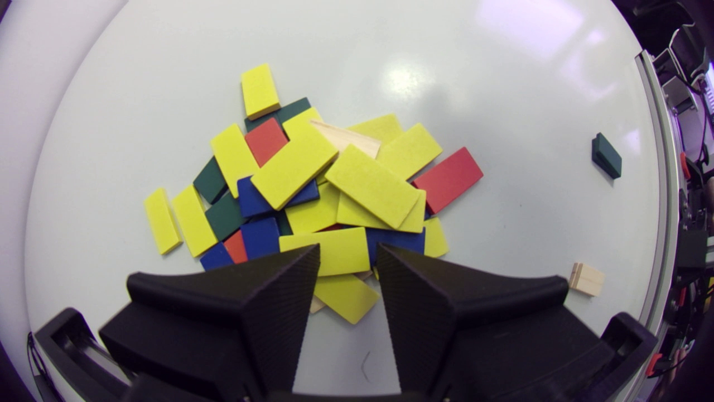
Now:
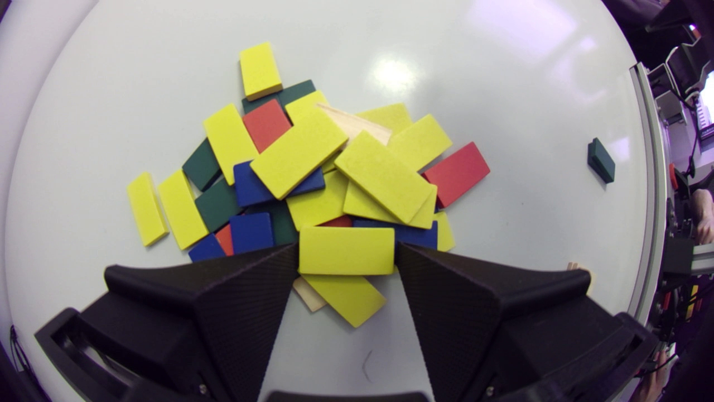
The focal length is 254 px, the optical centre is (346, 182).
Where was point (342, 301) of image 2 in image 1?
[337, 299]
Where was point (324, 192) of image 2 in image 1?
[319, 202]
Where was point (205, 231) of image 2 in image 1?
[214, 240]
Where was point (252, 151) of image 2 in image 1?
[254, 166]
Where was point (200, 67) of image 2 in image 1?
[206, 89]
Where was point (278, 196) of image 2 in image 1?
[275, 207]
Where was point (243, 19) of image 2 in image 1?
[243, 41]
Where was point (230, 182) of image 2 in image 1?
[234, 195]
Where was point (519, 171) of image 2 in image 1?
[515, 172]
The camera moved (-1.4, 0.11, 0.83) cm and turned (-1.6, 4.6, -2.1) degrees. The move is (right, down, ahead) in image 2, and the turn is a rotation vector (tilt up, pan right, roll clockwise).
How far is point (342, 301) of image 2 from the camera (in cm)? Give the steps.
Same point in image 1: (337, 299)
Lens distortion: too large to triangulate
Estimated depth ≈ 11.1 cm
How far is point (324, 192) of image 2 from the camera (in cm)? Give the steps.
Same point in image 1: (319, 202)
Lens distortion: small
Corrected for the turn = (319, 202) rotated by (1.6, -4.6, 2.1) degrees = (298, 194)
Shift in x = 298 - 324 = -26 px
Pixels from centre = 298 - 346 = -48 px
Depth = (focal length × move right - pixels from centre × move ahead) / shift = (254 × (-1.4) - (-48) × 0.83) / (-26) = (-355.6 - (-39.84)) / (-26) = -315.76 / (-26) = 12.1 cm
